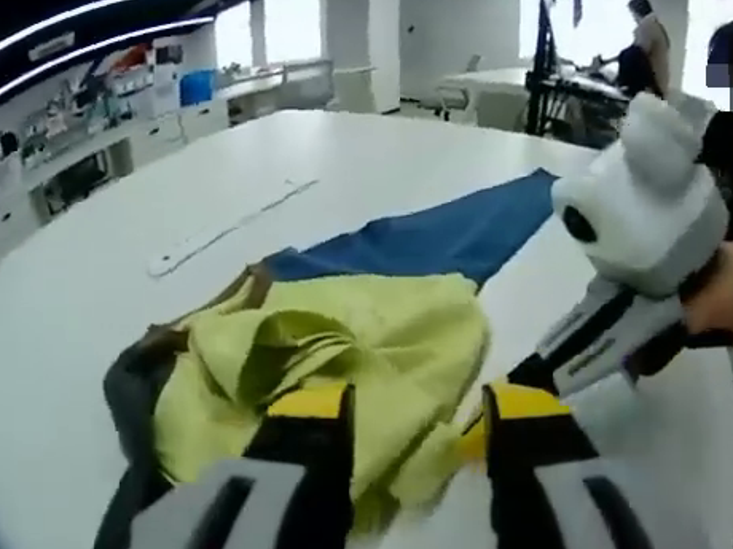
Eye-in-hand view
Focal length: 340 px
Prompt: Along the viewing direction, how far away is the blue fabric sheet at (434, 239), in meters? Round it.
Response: around 0.36 meters

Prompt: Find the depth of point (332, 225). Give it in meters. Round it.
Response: around 0.40 meters

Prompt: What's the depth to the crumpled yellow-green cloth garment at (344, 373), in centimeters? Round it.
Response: around 20 centimeters

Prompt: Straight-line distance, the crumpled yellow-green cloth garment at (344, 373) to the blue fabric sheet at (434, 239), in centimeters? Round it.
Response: around 20 centimeters

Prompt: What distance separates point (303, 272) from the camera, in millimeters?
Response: around 324 millimeters

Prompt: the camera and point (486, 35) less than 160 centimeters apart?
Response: no

